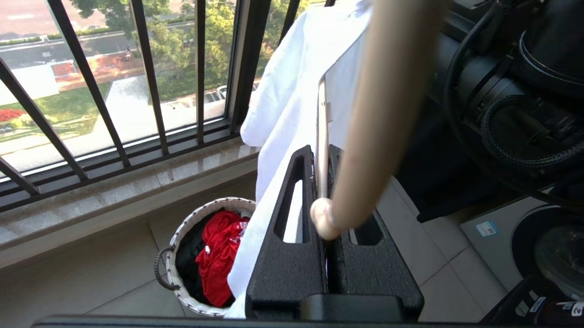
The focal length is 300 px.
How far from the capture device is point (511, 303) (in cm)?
42.6

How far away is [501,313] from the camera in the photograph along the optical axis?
0.42m

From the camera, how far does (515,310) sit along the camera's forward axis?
16.66 inches

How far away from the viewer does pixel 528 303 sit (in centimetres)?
42.8

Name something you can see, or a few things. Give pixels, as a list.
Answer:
- red garment (219,254)
- hanger (322,137)
- laundry basket (175,246)

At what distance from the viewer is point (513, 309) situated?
0.42 m

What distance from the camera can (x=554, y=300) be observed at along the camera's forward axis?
424mm

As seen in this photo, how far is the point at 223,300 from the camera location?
0.79m
